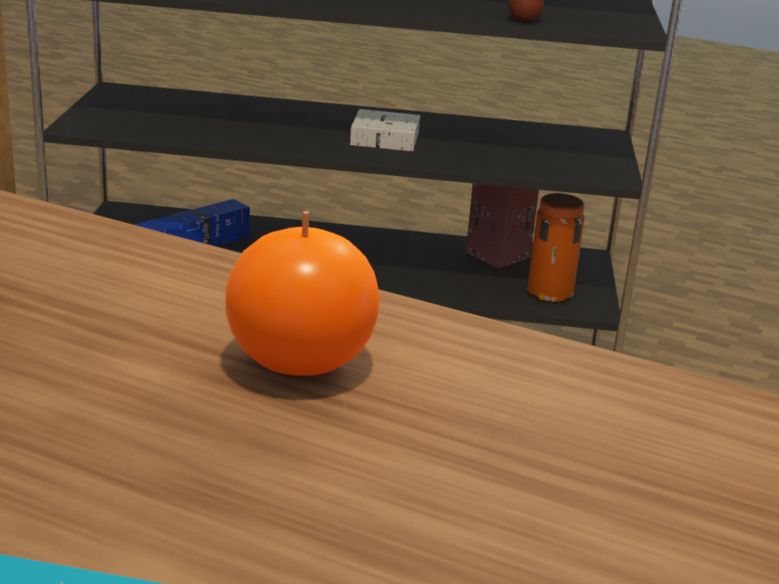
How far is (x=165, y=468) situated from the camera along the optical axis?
0.423 meters

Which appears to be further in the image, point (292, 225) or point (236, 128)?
point (292, 225)

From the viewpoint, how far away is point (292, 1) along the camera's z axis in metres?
1.503

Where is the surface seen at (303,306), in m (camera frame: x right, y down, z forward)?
(-0.032, 0.005, 0.452)

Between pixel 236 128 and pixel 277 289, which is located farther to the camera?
pixel 236 128

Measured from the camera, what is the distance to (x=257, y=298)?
456 millimetres

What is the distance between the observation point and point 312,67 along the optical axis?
13.144 feet

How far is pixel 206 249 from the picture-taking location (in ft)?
1.933

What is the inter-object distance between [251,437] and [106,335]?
99 mm

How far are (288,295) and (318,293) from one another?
11mm

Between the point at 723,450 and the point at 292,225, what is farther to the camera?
the point at 292,225

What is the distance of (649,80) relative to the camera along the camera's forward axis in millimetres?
4132

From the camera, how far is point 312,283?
1.489ft

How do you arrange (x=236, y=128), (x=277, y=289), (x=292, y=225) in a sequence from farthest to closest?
1. (x=292, y=225)
2. (x=236, y=128)
3. (x=277, y=289)

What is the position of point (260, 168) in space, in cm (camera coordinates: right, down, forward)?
(-33.8, -32.3, 313.3)

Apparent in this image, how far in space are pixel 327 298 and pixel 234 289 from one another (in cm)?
3.9

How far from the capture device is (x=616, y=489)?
0.429 metres

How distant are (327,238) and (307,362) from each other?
5.0 centimetres

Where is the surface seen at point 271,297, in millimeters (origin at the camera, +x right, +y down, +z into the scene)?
(-45, 2, 454)

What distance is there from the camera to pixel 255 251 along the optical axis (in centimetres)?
46.7

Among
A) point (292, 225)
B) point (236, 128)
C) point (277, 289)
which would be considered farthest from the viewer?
point (292, 225)

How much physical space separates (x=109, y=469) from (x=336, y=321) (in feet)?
0.328

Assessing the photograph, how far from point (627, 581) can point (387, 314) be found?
19.2 centimetres
